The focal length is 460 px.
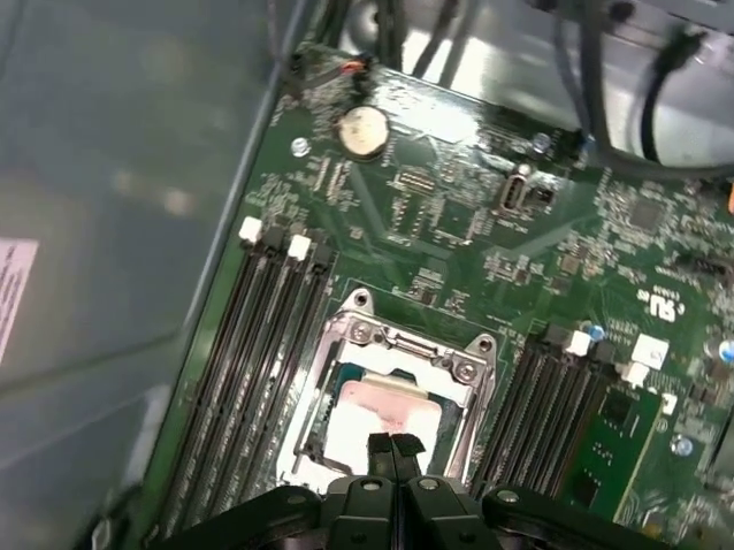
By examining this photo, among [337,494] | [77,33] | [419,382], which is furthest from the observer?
[419,382]

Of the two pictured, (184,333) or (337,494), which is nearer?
(337,494)

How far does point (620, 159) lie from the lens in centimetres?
17.8

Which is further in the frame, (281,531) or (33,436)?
(33,436)

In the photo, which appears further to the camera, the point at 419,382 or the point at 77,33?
the point at 419,382

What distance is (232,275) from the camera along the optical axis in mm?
195

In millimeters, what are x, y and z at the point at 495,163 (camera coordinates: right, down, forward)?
(54, -47, 192)

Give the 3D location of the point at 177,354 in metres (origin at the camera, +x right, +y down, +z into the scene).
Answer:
(-0.080, 0.034, 0.192)

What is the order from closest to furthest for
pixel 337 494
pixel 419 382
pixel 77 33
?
pixel 77 33
pixel 337 494
pixel 419 382

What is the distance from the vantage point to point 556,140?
0.627ft

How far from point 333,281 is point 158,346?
0.073 metres

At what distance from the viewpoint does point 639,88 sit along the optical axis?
0.663ft

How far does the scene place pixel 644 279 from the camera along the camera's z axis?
0.626 feet

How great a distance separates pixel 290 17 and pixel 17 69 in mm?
129

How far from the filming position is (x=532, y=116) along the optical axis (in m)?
0.191

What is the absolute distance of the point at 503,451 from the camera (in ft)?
0.630

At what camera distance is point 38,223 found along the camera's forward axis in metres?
0.094

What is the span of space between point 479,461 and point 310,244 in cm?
11.6

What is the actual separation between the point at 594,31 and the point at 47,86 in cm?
13.9

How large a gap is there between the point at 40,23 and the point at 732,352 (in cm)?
23.8

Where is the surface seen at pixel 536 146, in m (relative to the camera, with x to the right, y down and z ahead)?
(0.071, -0.053, 0.191)

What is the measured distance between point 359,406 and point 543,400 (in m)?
0.077

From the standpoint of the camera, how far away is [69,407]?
0.128 metres
